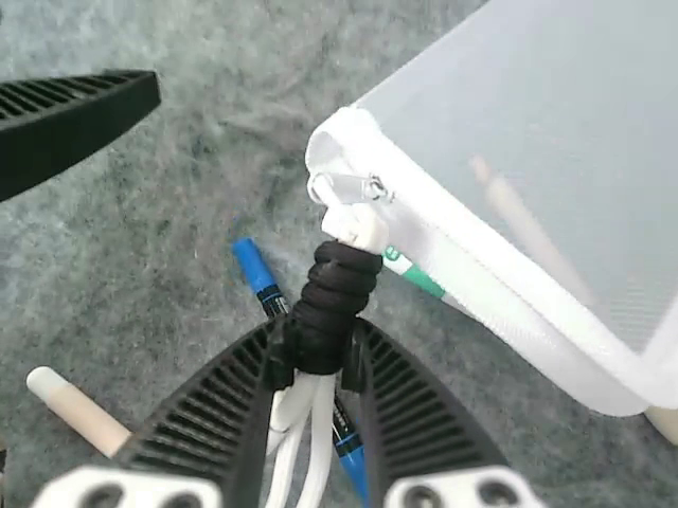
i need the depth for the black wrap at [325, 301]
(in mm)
122 mm
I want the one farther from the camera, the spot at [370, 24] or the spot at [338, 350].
the spot at [370, 24]
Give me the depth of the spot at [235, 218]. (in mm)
226 mm
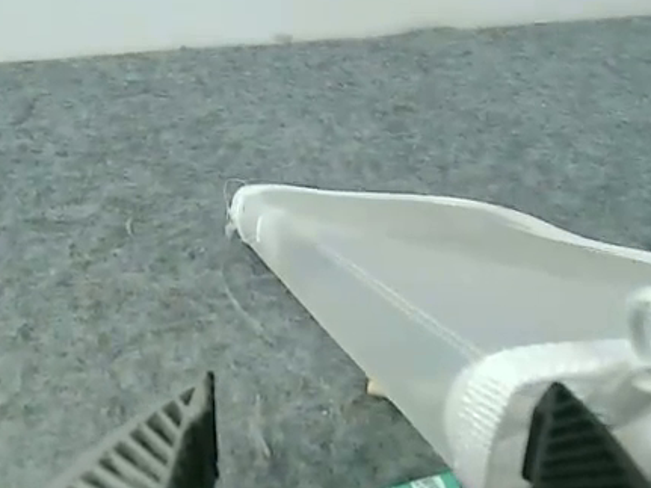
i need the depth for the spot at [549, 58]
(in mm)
368 mm
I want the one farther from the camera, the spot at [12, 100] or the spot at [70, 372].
the spot at [12, 100]
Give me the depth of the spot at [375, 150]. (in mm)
297 mm
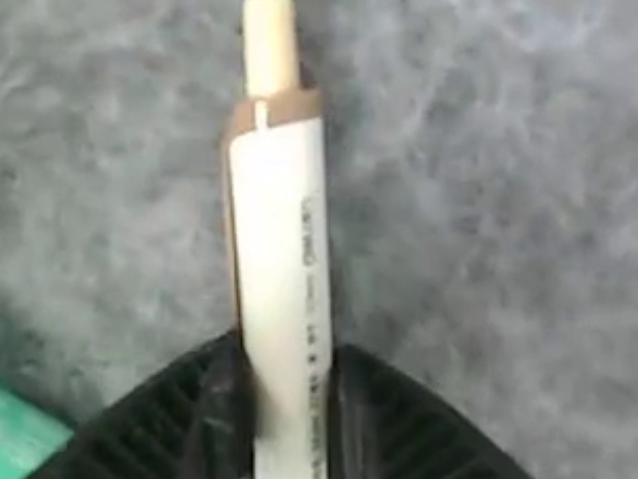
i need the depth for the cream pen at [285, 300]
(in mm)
123 mm
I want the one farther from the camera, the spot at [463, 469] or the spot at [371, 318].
the spot at [371, 318]
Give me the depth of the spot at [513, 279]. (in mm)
134 mm
